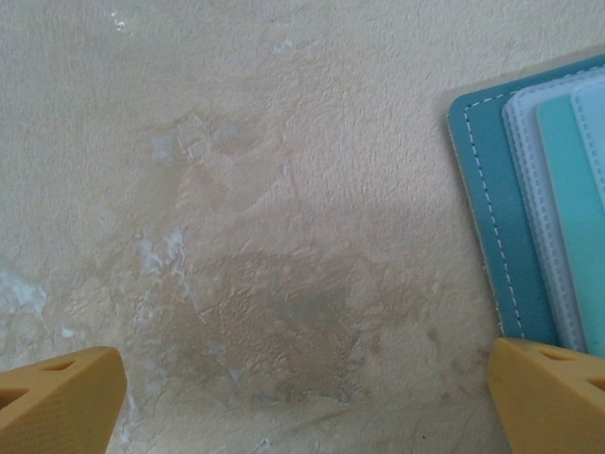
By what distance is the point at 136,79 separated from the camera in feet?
0.353

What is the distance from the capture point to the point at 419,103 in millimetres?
96

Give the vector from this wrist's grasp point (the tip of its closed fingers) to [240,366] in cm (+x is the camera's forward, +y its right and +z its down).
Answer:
(1.0, -1.7, 0.6)

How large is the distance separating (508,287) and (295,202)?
0.057 meters

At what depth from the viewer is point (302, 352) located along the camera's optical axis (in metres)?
0.101

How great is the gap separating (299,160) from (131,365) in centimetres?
7.8

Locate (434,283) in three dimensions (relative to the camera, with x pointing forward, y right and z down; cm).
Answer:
(9.6, 3.5, 1.5)

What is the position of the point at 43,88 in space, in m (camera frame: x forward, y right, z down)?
(0.112, -0.079, -0.042)

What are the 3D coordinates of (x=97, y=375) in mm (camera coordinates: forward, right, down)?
(85, -47, 35)

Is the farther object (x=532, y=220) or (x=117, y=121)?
(x=117, y=121)

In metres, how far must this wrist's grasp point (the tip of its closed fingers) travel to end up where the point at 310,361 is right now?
0.008

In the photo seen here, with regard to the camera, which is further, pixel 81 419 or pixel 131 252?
pixel 131 252

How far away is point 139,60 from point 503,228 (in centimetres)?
11.0

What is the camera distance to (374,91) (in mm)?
98

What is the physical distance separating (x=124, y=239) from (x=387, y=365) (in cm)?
8.3

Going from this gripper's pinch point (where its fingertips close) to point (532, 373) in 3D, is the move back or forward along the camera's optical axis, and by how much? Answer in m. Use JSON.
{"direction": "back", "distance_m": 0.018}

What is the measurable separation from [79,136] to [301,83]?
0.069m

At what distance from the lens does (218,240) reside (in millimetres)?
104

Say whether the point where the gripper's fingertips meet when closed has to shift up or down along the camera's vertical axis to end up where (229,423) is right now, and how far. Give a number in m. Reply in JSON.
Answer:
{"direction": "down", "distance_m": 0.022}

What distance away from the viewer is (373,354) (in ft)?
0.323

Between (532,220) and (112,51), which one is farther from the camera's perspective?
(112,51)

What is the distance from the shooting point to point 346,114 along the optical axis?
0.099 m

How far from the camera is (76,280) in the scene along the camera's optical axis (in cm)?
11.1

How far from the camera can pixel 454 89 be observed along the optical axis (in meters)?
0.095

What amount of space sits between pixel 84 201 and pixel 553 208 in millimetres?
126
